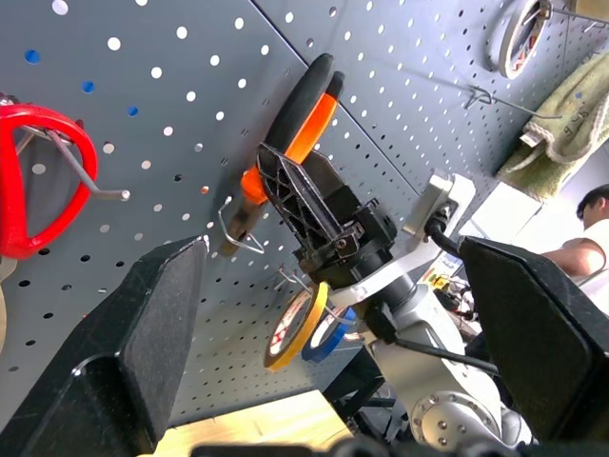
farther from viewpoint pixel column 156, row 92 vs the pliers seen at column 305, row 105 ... pliers seen at column 305, row 105
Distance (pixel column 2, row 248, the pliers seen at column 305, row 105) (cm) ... 18.7
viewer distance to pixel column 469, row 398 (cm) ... 23.2
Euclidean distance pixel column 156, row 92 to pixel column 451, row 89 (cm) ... 34.6
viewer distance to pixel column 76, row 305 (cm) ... 25.1
